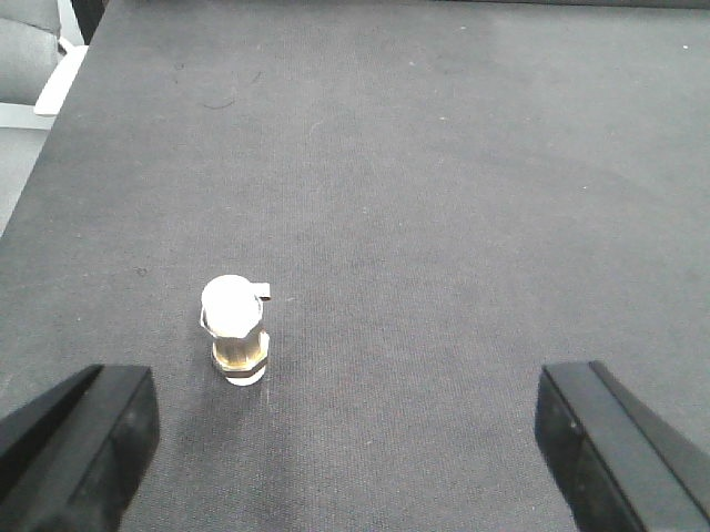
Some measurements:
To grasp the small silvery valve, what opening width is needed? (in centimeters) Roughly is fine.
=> 4 cm
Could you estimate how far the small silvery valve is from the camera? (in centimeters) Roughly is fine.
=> 36 cm
